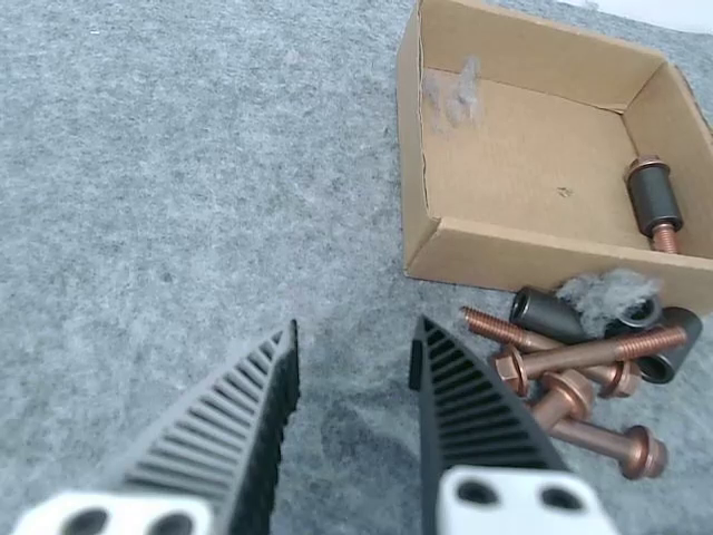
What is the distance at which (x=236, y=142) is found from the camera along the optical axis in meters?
0.24

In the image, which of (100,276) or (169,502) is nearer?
(169,502)

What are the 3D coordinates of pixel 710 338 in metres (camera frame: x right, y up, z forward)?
(0.161, -0.031, 0.228)

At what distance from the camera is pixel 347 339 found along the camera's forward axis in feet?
0.63

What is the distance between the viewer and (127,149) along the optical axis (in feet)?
0.74

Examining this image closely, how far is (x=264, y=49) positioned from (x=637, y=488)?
0.28m

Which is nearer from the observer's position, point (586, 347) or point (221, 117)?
point (586, 347)

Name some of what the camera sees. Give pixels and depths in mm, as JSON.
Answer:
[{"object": "bolts", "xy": [565, 377], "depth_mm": 180}, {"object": "box", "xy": [524, 251], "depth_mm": 189}]

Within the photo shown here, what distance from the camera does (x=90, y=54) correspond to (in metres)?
0.26

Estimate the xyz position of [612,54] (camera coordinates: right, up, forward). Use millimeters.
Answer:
(145, 122, 285)

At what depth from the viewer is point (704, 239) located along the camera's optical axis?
0.815 ft

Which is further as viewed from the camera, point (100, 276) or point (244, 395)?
point (100, 276)

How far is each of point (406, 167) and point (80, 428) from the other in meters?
0.17

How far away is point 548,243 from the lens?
7.31 inches

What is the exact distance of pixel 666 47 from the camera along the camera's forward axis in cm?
38.8

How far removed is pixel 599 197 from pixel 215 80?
21.3cm

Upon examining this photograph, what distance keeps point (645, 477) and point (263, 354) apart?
0.514 ft

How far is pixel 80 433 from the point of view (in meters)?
0.16
